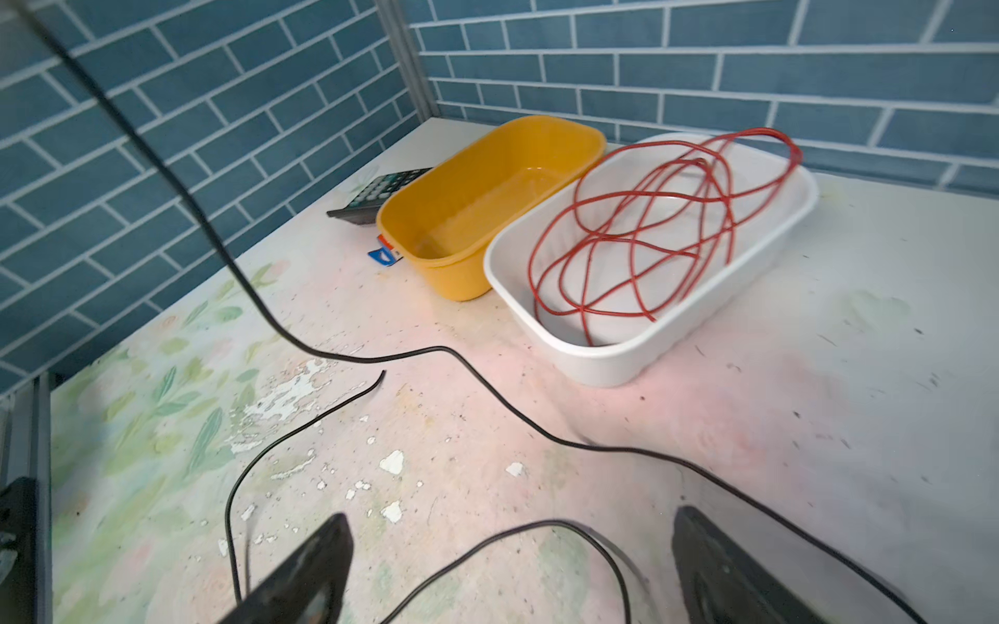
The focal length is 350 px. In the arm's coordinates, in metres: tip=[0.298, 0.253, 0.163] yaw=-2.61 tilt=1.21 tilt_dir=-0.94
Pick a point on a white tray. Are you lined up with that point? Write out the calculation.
White tray: at (636, 341)
Where the gripper would land if lowered vertically: (565, 599)
Gap right in the image ≈ 0.063 m
Gap up in the image ≈ 0.111 m
Image right, in the arm's axes = (cos(yaw), sin(yaw)) = (cos(-2.61), sin(-2.61)) = (-0.862, -0.507)
Image up, in the arm's axes = (-sin(yaw), cos(yaw)) = (0.507, -0.862)
Move = gap right · image right + gap up · image up = 0.063 · (-0.862, -0.507) + 0.111 · (0.507, -0.862) = (0.002, -0.128) m
Target = tip + move = (0.298, 0.253) + (0.002, -0.128) = (0.300, 0.125) m
Length of the move = √(0.002² + (-0.128)²) = 0.128 m
Lined up (within 0.02 m)? 0.128 ≥ 0.02, so no
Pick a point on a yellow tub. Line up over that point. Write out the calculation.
Yellow tub: at (442, 219)
Where the gripper would land if lowered vertically: (565, 599)
Gap right in the image ≈ -0.113 m
Gap up in the image ≈ 0.373 m
Image right, in the arm's axes = (cos(yaw), sin(yaw)) = (cos(-2.61), sin(-2.61)) = (-0.862, -0.507)
Image up, in the arm's axes = (-sin(yaw), cos(yaw)) = (0.507, -0.862)
Move = gap right · image right + gap up · image up = -0.113 · (-0.862, -0.507) + 0.373 · (0.507, -0.862) = (0.287, -0.264) m
Target = tip + move = (0.298, 0.253) + (0.287, -0.264) = (0.585, -0.011) m
Length of the move = √(0.287² + (-0.264)²) = 0.390 m
Lined up already (within 0.02 m)? 0.390 ≥ 0.02, so no
